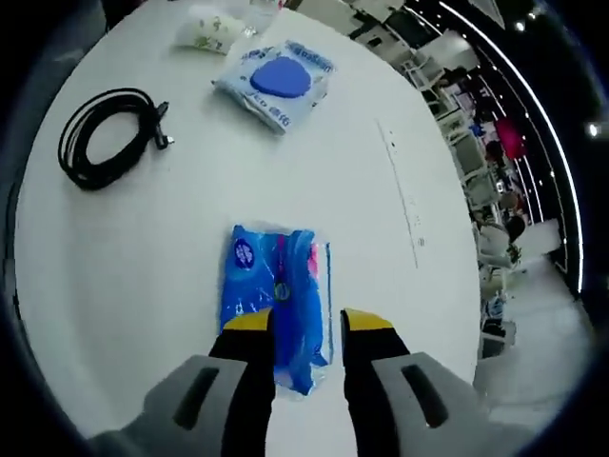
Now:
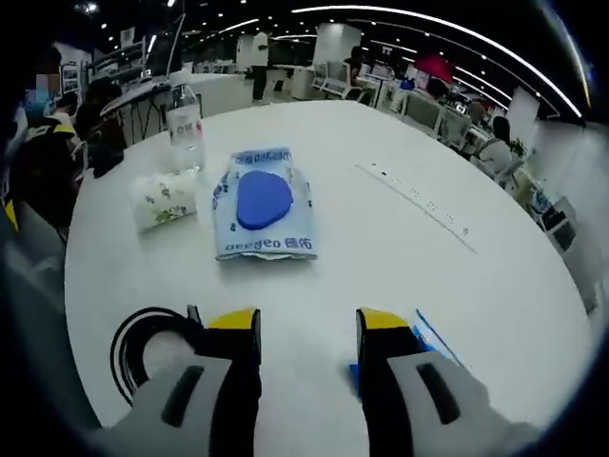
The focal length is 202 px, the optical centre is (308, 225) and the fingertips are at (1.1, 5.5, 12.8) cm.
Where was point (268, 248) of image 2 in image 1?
[254, 101]
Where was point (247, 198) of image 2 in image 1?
[271, 70]
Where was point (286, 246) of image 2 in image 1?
[269, 110]
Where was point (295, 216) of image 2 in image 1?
[295, 103]
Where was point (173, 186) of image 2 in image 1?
[225, 23]
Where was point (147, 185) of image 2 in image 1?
[208, 11]
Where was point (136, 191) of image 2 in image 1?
[196, 12]
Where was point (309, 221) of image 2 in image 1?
[303, 113]
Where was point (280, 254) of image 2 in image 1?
[258, 110]
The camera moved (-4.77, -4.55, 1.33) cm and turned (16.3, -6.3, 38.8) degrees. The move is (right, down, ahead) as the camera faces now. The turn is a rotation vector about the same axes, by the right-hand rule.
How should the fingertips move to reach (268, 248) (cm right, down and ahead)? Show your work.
In image 1: (254, 101)
Lens distortion: too large to triangulate
Estimated depth ≈ 19.5 cm
Right of the camera = (x − centre x) × depth / focal length = (268 − 308) × 19.5 / 202 = -3.9 cm
Down from the camera = (y − centre y) × depth / focal length = (248 − 225) × 19.5 / 202 = 2.2 cm
Offset = (right, down, depth) − fingertips = (-3.9, 2.2, 19.5) − (1.1, 5.5, 12.8) = (-5.0, -3.3, 6.7) cm
Between the fingers? no
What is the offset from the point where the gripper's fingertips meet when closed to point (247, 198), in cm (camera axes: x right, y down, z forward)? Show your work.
In image 1: (271, 70)
Lens distortion: too large to triangulate
Estimated depth ≈ 25.6 cm
Right of the camera ≈ -8.0 cm
Down from the camera ≈ -3.5 cm
Offset = (right, down, depth) − fingertips = (-8.0, -3.5, 25.6) − (1.1, 5.5, 12.8) = (-9.1, -9.0, 12.8) cm
Between the fingers? no
